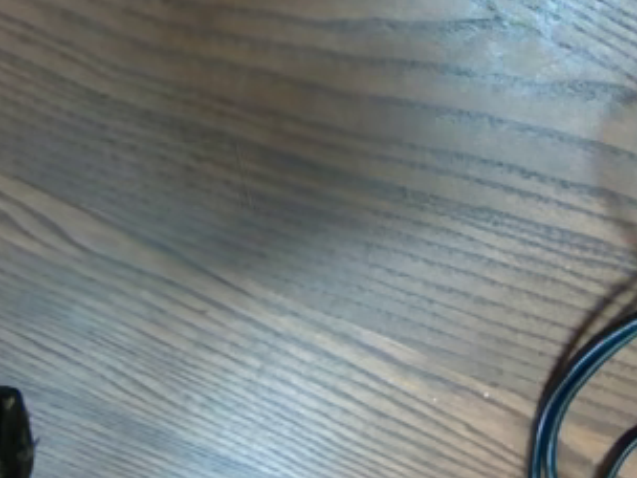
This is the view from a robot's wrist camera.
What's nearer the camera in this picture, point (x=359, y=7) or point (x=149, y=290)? point (x=359, y=7)
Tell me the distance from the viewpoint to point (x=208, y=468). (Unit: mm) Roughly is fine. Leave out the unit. 277
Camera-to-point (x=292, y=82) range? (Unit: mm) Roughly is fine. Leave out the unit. 222
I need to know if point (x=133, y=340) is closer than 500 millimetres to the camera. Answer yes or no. Yes
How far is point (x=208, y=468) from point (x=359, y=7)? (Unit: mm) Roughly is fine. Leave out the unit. 184
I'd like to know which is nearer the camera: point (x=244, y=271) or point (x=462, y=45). point (x=462, y=45)
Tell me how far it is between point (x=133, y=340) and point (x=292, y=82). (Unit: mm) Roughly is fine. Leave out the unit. 112
